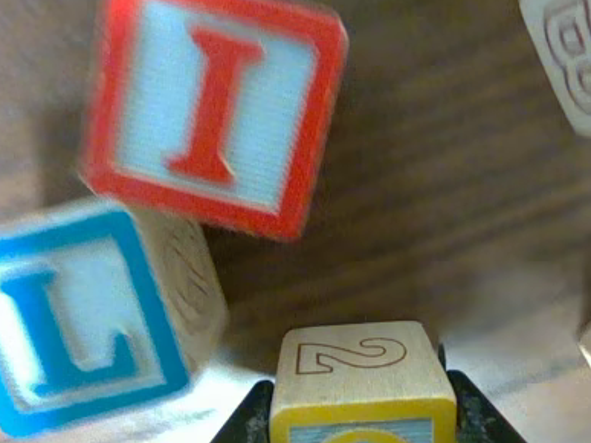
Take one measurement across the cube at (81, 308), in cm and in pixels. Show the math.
Real size ≈ 3.0 cm
Edges: (49, 212), (115, 410)
Apparent size = √((115 − 49)² + (410 − 212)²) = 209 px
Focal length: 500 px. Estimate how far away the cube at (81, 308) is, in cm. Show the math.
Depth = focal length × real size ÷ apparent size = 500 × 3.0 ÷ 209 = 7.2 cm
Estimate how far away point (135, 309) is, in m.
0.07
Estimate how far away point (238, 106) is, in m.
0.06
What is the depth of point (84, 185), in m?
0.10
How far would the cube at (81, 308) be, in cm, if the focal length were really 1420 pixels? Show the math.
Depth = focal length × real size ÷ apparent size = 1420 × 3.0 ÷ 209 = 20.4 cm
